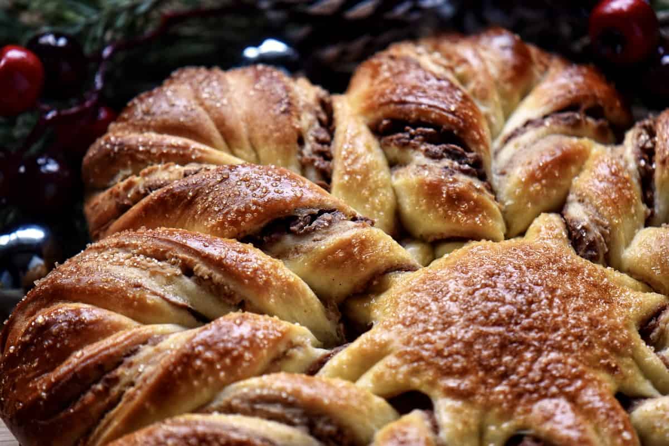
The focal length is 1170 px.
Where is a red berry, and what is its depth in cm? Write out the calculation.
Position in the image: (60, 63)
Opposite edges: (47, 33), (73, 93)
Span in the image = sqrt((73 - 47)^2 + (93 - 33)^2) = 65 px
Real span ≈ 2.6 cm
Depth = focal length * real span / span in the image = 1170 * 2.6 / 65 = 46.8 cm
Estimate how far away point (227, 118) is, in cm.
41.3
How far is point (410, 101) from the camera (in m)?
0.407
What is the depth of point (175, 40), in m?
0.501
